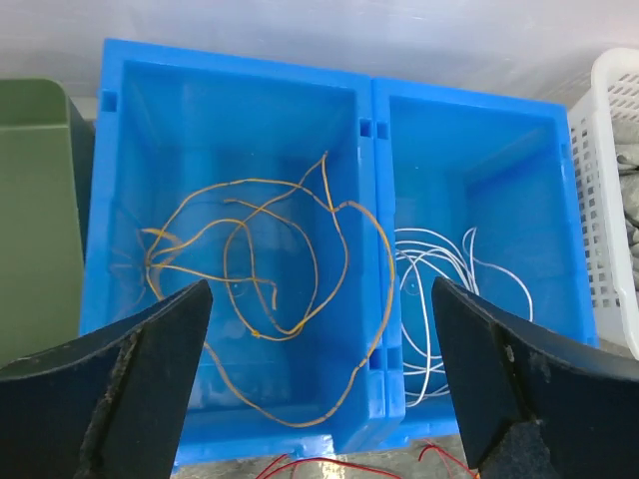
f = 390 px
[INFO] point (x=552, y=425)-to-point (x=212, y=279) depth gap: 0.228 m
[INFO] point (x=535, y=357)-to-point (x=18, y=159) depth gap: 0.204 m
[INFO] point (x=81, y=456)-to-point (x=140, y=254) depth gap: 0.179 m
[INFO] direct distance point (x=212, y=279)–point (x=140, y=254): 0.062 m
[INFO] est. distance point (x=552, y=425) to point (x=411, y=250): 0.279 m
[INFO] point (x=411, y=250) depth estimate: 0.346 m
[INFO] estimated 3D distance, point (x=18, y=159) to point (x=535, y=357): 0.345 m
